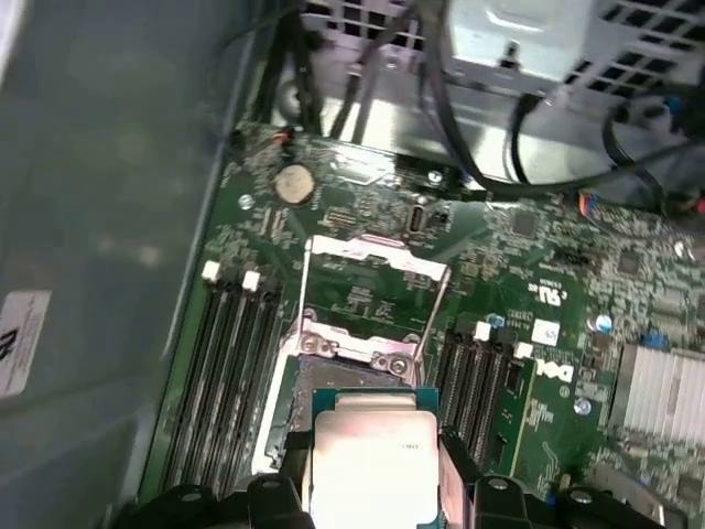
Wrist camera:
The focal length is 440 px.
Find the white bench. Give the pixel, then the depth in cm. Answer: I can't answer that: there isn't a white bench in the photo.
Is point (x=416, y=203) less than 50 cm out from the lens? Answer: Yes.
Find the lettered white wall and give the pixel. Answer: I can't find the lettered white wall in this picture.
